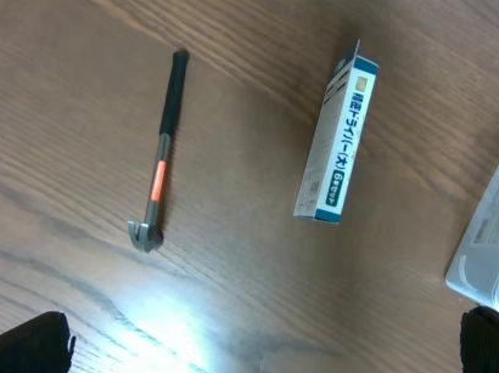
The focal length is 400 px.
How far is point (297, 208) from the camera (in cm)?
36.4
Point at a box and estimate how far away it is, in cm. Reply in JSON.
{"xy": [352, 83], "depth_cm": 31.1}
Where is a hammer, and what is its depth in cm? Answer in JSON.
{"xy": [146, 236], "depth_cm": 31.0}
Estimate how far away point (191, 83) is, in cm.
37.7
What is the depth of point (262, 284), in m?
0.369
